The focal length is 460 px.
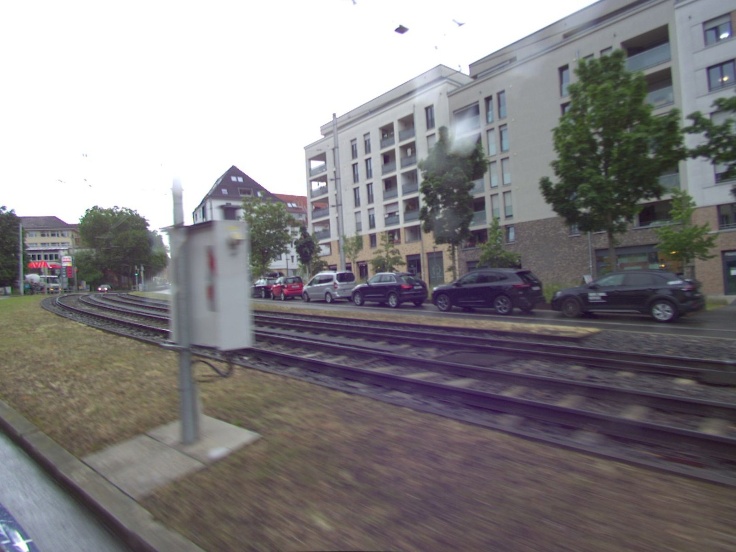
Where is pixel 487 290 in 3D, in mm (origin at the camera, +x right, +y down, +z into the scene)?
(4440, 534, 17274)

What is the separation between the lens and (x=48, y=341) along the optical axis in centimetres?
977

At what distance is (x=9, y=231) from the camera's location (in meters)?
65.3

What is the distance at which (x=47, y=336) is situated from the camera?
34.4ft

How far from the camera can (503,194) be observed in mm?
40796

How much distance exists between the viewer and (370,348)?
355 inches

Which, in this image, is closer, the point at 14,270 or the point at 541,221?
the point at 541,221

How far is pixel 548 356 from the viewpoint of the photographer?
7.33 m

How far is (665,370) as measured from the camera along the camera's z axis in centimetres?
628

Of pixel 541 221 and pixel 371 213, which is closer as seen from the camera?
pixel 541 221

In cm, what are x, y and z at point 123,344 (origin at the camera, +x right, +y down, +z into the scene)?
(-478, 130, 878)

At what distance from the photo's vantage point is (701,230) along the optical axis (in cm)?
2502

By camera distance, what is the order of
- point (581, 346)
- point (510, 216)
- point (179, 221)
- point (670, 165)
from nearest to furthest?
point (179, 221), point (581, 346), point (670, 165), point (510, 216)

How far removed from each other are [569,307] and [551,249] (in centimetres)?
2412

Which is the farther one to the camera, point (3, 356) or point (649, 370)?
point (3, 356)

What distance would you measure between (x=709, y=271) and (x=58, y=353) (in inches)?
1389

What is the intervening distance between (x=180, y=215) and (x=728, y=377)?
644 centimetres

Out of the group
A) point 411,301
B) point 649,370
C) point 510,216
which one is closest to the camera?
point 649,370

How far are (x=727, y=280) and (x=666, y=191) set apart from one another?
17.5 metres

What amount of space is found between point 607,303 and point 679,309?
6.02ft

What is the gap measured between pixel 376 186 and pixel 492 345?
1753 inches

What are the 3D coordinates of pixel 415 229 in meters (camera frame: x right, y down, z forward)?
(4.90, -4.79, 48.38)

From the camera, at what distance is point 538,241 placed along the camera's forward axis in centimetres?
3859
